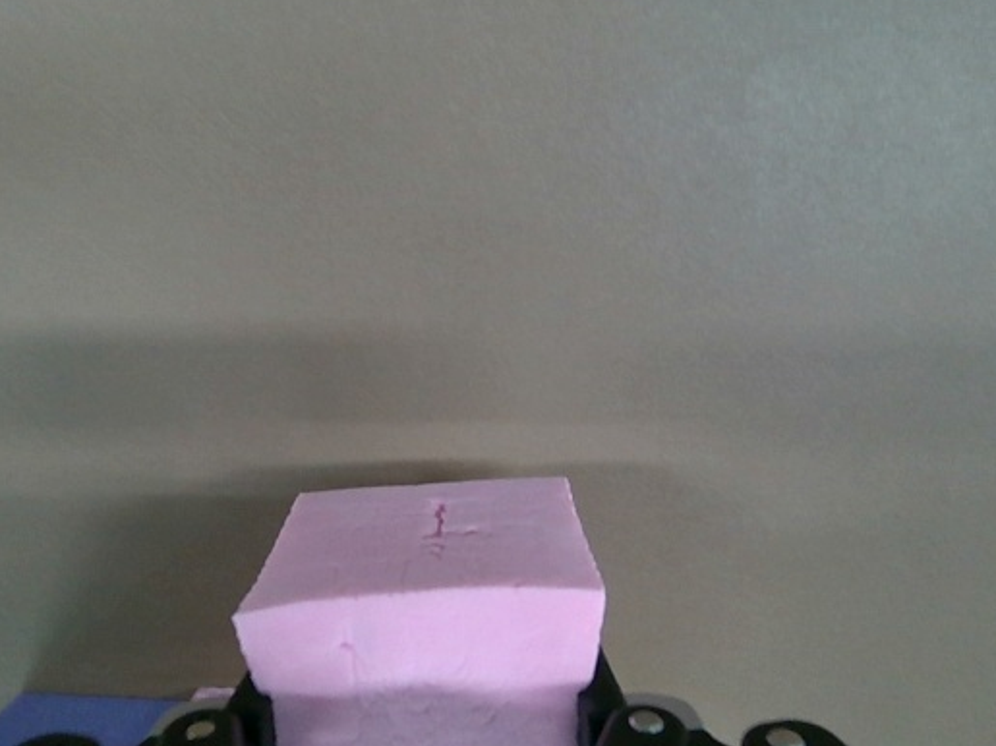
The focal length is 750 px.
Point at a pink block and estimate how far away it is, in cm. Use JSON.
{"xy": [416, 623], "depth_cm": 12.5}
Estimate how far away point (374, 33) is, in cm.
20.5
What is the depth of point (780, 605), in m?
0.236
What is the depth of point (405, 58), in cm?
20.7
